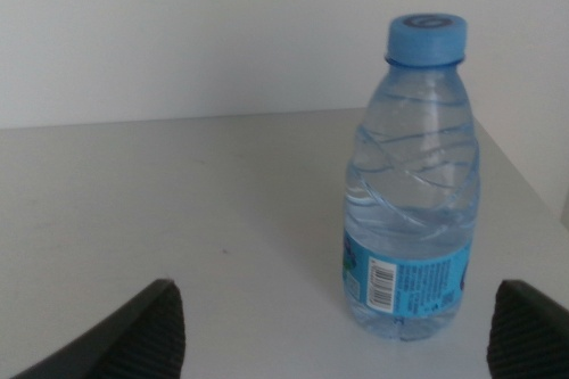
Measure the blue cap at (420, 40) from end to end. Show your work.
Actual span ≈ 3.1 cm
Endpoints: (388, 40), (464, 40)
Apparent span = 464 - 388 = 76 px
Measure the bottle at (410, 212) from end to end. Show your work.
Actual span ≈ 16.2 cm
Endpoints: (405, 339), (420, 13)
Apparent span = √((420 - 405)² + (339 - 13)²) = 326 px
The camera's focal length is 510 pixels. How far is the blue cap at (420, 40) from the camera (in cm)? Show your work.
Distance from the camera = focal length × actual span / apparent span = 510 × 3.1 / 76 = 20.8 cm
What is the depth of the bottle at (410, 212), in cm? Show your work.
Distance from the camera = focal length × actual span / apparent span = 510 × 16.2 / 326 = 25.3 cm
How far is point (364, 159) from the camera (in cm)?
24.3
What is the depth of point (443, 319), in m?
0.266
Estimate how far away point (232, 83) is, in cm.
51.3
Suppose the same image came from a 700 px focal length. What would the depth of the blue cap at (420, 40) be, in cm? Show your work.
Distance from the camera = focal length × actual span / apparent span = 700 × 3.1 / 76 = 28.6 cm
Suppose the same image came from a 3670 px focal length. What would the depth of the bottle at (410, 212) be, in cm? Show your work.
Distance from the camera = focal length × actual span / apparent span = 3670 × 16.2 / 326 = 182.4 cm
